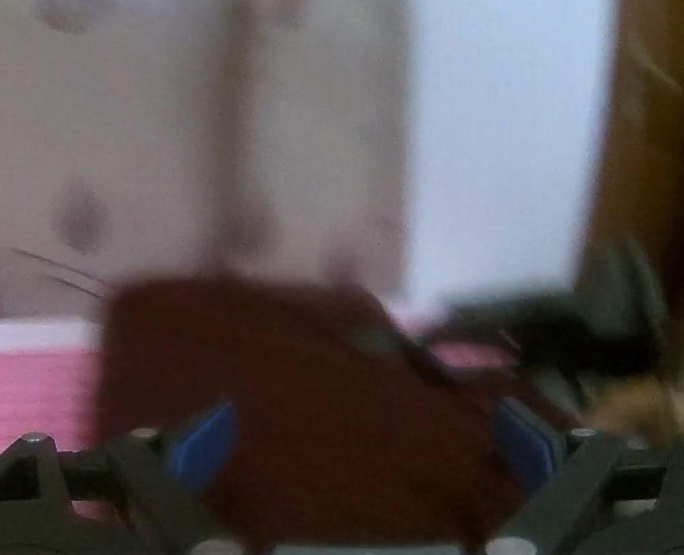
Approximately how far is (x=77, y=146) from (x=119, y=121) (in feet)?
0.161

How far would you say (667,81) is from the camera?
0.852m

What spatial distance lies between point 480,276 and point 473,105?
0.262m

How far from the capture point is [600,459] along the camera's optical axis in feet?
0.258

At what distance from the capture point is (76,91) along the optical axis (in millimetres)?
417

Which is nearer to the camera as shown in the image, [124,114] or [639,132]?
[124,114]

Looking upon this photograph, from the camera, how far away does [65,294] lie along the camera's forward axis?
0.479 m

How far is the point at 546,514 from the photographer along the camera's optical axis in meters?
0.065

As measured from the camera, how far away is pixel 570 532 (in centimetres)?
6.1

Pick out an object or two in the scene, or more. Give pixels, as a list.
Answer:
- dark red knitted garment [277,369]

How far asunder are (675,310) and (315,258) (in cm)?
94.3

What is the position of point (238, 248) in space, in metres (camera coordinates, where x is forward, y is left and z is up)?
(0.550, 0.115, 0.032)

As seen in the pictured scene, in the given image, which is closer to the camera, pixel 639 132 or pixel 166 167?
pixel 166 167

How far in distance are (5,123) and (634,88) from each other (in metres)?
1.006

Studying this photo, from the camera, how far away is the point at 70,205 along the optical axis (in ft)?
1.488

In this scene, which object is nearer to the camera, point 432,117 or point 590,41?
point 432,117

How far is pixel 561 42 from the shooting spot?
688mm

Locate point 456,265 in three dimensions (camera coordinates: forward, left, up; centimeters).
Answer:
(72.3, -16.7, 1.8)
